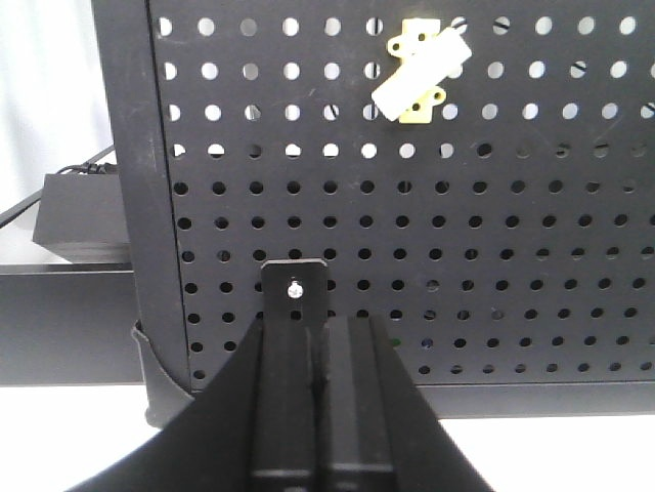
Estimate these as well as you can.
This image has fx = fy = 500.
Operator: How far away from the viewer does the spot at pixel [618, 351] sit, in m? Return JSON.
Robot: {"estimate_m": 0.247}
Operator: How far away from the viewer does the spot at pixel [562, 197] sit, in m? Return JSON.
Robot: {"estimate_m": 0.216}
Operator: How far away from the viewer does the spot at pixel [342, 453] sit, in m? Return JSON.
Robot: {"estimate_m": 0.071}
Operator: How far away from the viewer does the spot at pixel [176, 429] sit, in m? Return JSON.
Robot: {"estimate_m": 0.070}
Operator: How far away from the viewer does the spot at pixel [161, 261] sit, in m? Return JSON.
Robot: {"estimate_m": 0.226}
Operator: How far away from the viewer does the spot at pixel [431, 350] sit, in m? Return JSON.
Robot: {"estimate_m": 0.245}
